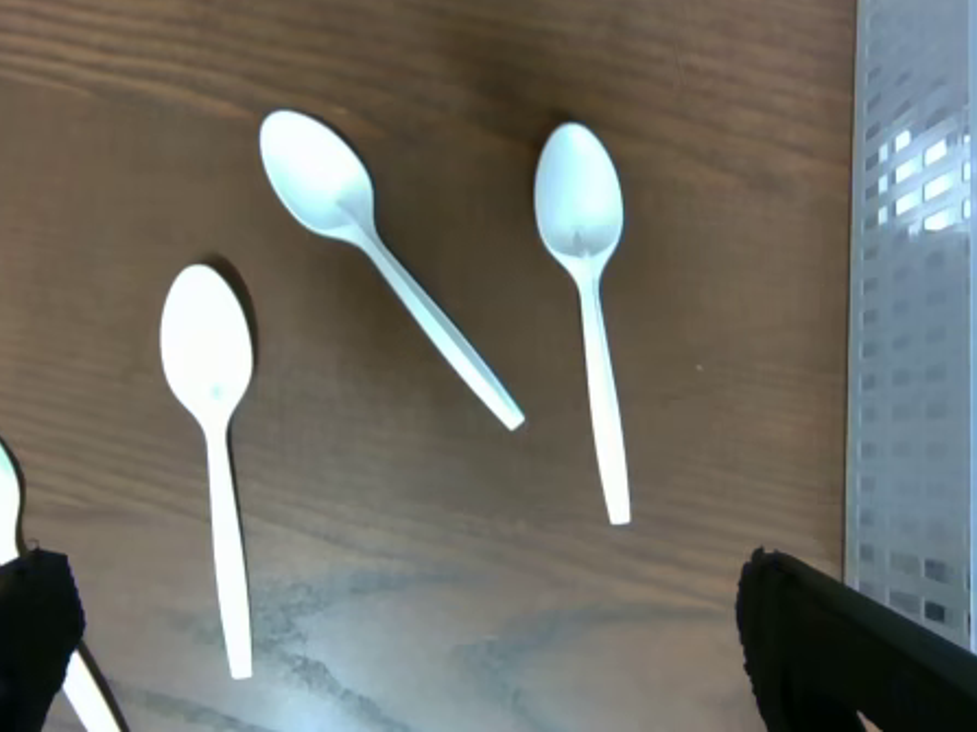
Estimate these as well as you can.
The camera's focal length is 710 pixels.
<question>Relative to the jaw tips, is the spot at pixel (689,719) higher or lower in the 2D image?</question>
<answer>In the 2D image, the spot at pixel (689,719) appears lower than the jaw tips.</answer>
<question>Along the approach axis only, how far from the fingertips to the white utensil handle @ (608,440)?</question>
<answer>The along-axis distance from the fingertips to the white utensil handle @ (608,440) works out to 17.9 cm.</answer>
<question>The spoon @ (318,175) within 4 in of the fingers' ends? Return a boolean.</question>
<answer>false</answer>
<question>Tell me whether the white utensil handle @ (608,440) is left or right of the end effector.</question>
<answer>To reach the white utensil handle @ (608,440), the hand has to go right.</answer>
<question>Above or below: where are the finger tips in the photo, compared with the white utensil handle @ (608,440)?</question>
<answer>In the photo, the finger tips are below the white utensil handle @ (608,440).</answer>
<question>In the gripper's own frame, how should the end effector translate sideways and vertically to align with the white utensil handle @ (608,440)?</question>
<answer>To center the white utensil handle @ (608,440) on the tool axis, the gripper moves 8.9 cm right and 9.7 cm down.</answer>
